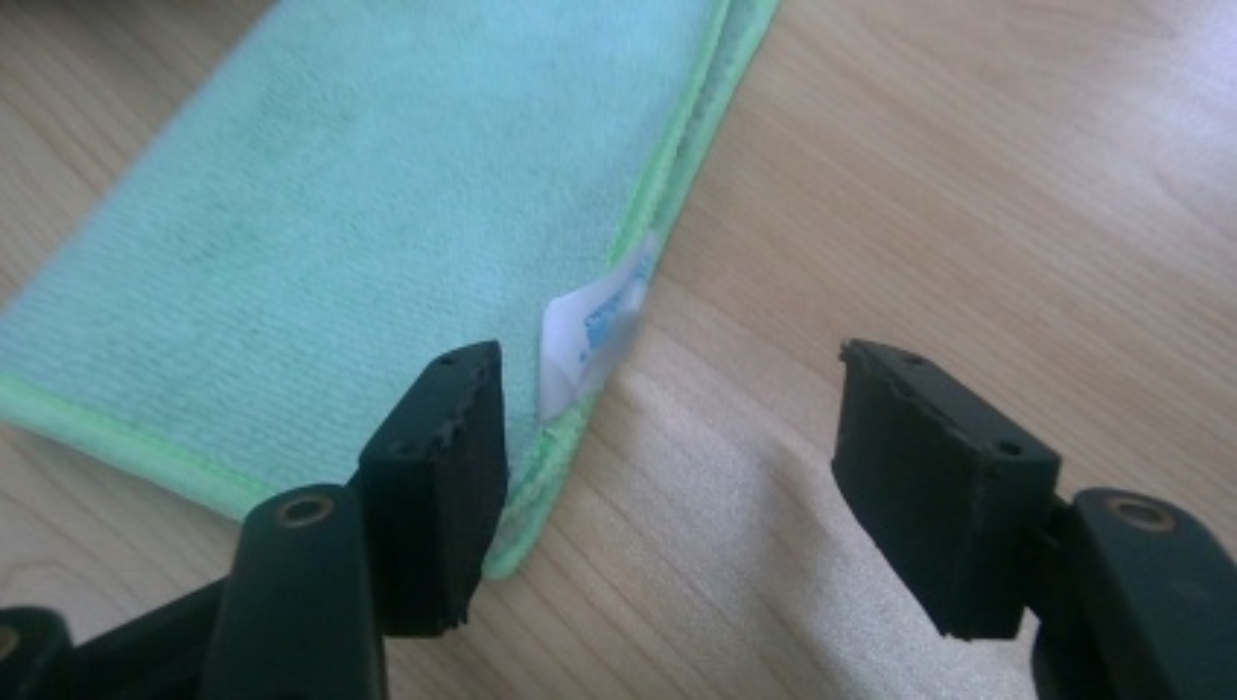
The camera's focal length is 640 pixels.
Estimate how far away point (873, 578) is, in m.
0.117
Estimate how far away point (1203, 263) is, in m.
0.143
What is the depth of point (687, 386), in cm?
13.4
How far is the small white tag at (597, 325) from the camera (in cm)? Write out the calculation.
Real size ≈ 1.9 cm
Opposite edges: (547, 311), (631, 335)
Size in pixels = √((631 - 547)² + (335 - 311)²) = 87 px
Distance from the camera = focal length × real size / size in pixels = 640 × 1.9 / 87 = 14.0 cm
